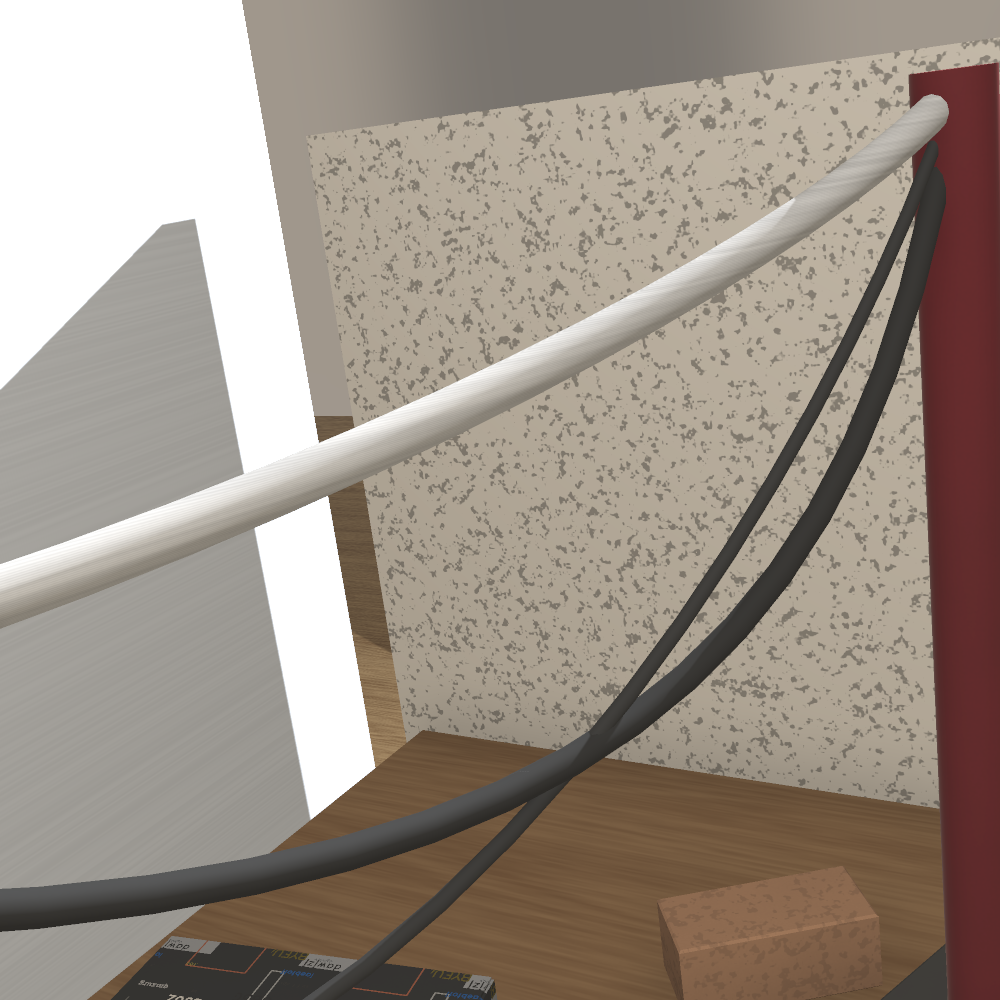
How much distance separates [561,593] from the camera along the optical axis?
2.017 feet

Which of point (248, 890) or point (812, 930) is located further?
point (812, 930)

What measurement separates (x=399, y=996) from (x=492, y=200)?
32.5 cm

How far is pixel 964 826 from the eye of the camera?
0.355 metres

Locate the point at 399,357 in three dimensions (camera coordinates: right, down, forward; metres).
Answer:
(-0.048, -0.067, 0.621)

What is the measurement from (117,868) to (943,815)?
0.373 metres

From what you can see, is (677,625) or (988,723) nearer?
(677,625)

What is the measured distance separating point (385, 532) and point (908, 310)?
1.277 feet

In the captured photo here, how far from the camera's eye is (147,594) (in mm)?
590

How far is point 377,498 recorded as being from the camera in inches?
25.76

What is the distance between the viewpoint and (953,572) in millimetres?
335

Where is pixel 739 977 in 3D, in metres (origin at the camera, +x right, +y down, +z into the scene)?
(0.080, 0.160, 0.440)

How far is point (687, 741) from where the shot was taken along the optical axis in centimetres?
60.4

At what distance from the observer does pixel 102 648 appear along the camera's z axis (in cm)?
56.9

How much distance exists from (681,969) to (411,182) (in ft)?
1.146

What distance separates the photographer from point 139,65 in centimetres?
57.6

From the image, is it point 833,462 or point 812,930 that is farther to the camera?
point 812,930
